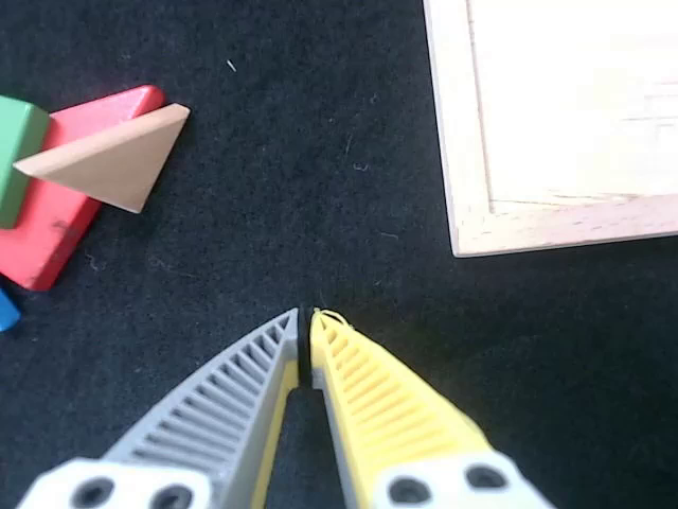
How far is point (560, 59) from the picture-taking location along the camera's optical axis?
0.133 meters

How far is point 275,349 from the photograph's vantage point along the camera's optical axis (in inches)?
4.38

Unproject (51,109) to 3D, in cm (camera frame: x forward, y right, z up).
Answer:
(14.9, -8.5, 4.3)

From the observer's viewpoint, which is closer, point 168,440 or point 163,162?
point 168,440

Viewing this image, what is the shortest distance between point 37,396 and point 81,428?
1.6cm

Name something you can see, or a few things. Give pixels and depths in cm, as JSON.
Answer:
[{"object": "tan triangle", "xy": [110, 158], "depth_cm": 12.6}]

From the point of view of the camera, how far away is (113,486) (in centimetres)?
7.1

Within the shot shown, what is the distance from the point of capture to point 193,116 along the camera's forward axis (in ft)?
0.475

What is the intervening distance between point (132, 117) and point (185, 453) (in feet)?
0.312

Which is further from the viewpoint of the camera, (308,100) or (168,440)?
(308,100)

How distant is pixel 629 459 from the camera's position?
127mm

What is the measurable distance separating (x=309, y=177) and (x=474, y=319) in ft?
0.201

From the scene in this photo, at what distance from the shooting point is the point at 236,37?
146mm

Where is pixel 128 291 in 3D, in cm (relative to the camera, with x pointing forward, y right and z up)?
(14.2, -5.8, -1.3)

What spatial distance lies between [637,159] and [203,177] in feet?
0.400

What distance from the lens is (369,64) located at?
0.142 m

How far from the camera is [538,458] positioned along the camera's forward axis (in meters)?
0.129
